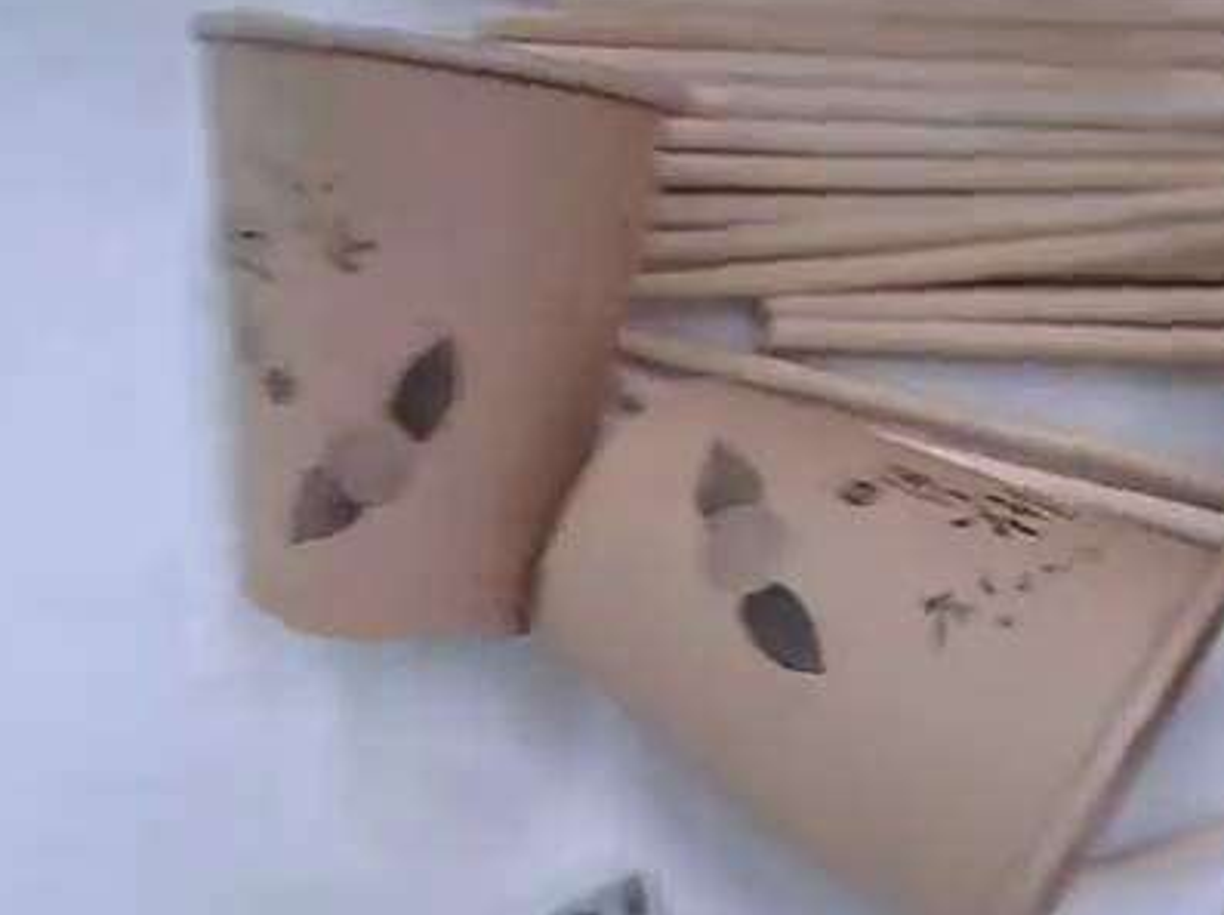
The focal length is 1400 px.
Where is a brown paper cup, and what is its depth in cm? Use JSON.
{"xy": [436, 201], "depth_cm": 17.5}
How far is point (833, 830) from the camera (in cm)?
17.5
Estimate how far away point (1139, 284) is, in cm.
22.0
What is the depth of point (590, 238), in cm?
18.8
